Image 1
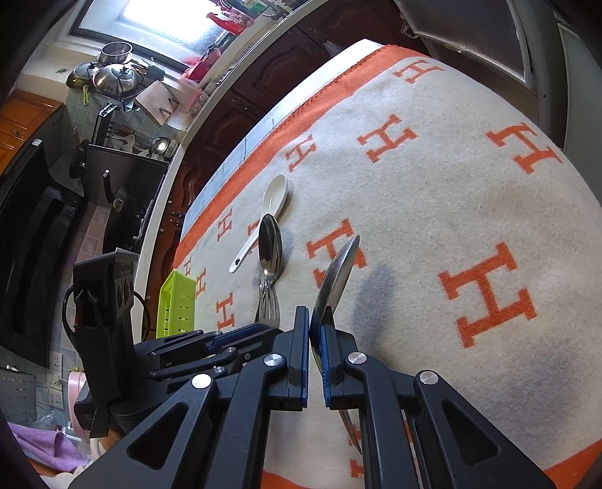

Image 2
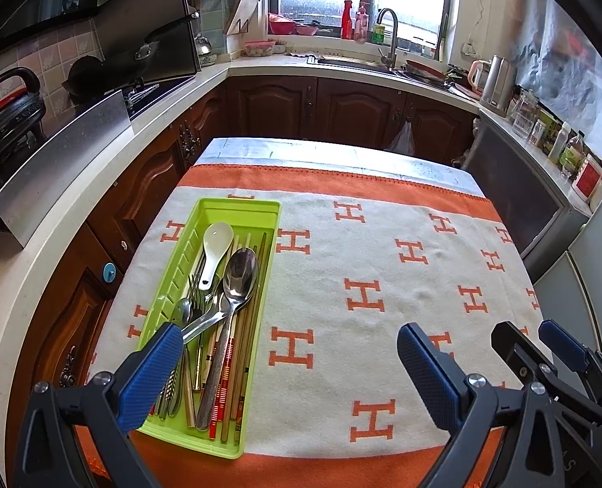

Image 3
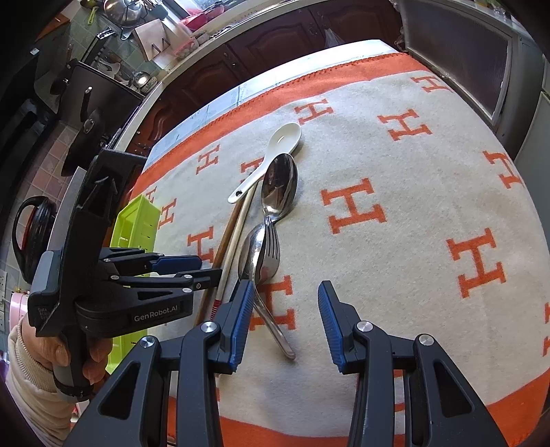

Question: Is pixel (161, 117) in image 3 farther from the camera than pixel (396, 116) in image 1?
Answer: yes

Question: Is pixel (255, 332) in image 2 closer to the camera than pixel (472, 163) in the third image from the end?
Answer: no

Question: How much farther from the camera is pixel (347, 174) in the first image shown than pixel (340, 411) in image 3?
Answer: 8.1 cm

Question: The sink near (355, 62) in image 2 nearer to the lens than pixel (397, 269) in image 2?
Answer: no

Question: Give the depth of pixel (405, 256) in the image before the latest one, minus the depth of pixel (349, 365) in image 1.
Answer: 27.2 cm

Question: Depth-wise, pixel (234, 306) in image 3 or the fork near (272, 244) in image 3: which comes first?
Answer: pixel (234, 306) in image 3

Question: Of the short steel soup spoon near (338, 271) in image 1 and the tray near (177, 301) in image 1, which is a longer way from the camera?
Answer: the tray

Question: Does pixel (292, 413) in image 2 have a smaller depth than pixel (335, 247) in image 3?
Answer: no

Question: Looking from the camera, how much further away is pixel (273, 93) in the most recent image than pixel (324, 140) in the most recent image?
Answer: ~8.4 cm

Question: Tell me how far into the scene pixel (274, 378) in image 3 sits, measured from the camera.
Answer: ~14.7 cm

